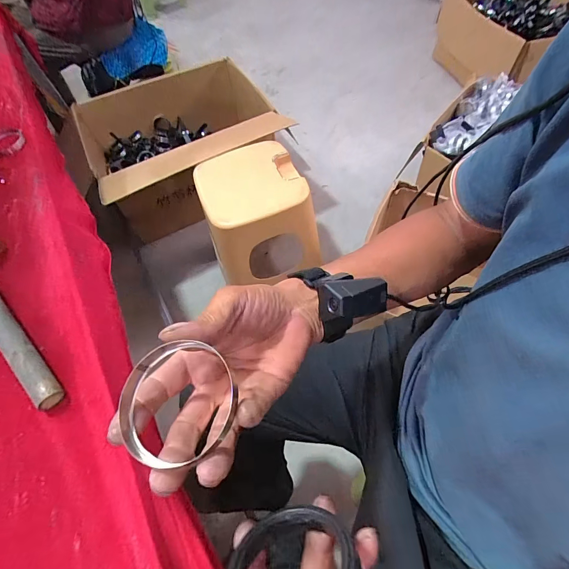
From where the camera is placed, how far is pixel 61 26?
1.095 m

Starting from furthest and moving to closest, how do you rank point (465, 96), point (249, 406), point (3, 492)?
point (465, 96) > point (3, 492) > point (249, 406)

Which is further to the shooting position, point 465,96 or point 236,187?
point 465,96

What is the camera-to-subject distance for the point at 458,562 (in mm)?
383

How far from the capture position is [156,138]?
1324mm

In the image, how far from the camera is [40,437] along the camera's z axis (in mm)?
414

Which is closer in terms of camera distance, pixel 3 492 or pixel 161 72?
pixel 3 492

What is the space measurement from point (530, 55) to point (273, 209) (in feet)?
4.454

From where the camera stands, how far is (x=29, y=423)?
1.383ft

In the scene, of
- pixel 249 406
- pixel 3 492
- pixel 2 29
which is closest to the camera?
pixel 249 406

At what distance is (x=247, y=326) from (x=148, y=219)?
1224mm

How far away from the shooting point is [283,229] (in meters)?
0.974

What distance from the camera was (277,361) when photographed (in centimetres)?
29.2

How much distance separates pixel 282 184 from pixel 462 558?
0.810 metres

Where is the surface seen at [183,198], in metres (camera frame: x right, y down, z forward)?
(-0.374, -0.326, 1.304)

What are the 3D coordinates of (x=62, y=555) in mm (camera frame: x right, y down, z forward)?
(-211, 257, 362)

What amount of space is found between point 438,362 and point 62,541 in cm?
41.9

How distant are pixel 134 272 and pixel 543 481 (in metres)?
1.166

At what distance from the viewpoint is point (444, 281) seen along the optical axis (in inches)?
15.37

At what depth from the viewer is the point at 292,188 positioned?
0.928 meters

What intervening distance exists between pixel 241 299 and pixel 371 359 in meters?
0.297

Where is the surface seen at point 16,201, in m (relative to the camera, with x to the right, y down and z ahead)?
(-0.445, -0.140, 0.591)

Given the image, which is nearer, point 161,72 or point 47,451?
point 47,451
